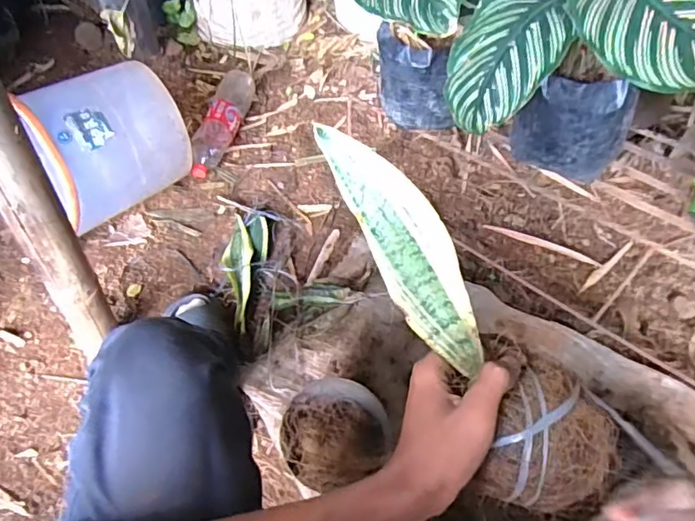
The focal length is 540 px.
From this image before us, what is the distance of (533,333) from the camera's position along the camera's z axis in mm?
946

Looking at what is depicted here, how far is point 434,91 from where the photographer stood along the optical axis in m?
0.783

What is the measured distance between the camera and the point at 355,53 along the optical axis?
144.4 cm

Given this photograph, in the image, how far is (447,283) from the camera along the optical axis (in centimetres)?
38.6

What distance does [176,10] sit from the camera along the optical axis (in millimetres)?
1439

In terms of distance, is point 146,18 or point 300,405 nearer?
point 300,405

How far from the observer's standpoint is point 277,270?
1040 mm

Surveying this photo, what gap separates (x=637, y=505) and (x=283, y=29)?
146.2 centimetres

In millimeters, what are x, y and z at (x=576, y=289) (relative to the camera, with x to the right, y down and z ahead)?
(418, 47, 1048)

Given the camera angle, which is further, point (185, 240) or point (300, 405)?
point (185, 240)

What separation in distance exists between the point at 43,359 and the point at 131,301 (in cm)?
17.7

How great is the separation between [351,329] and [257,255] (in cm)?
25.0

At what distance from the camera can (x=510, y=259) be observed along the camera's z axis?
106.9 cm

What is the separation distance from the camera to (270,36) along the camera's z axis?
4.793 feet

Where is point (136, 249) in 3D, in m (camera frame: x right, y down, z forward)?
(-0.439, -0.026, 1.085)

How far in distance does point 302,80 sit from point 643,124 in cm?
83.2

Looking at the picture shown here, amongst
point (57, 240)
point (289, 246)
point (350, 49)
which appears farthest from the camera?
point (350, 49)

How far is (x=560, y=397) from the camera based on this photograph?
39.1 centimetres

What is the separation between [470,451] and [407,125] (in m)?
0.589

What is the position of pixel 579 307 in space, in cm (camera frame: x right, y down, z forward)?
(40.5, 7.7, 100.6)

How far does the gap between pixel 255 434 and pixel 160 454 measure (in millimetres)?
503

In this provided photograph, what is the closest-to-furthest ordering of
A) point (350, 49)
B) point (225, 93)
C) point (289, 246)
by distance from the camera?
point (289, 246)
point (225, 93)
point (350, 49)

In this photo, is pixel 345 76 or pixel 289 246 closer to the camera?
pixel 289 246
